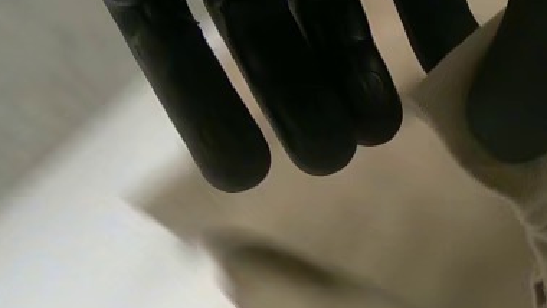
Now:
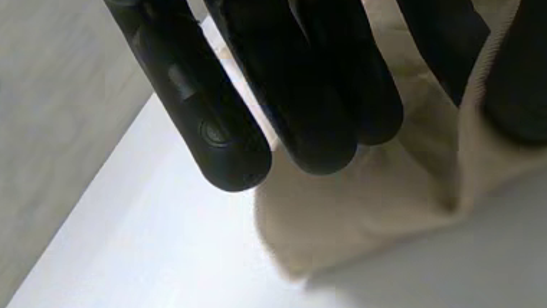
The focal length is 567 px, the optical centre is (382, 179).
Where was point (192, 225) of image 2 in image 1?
[141, 140]
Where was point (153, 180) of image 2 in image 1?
[131, 109]
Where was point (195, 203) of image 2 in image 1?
[147, 129]
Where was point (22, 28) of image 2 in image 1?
out of view
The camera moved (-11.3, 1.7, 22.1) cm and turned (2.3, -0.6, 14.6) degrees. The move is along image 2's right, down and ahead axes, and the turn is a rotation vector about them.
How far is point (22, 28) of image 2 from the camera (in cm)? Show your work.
Same point in image 1: out of view, so can't triangulate
Depth ≈ 45.1 cm
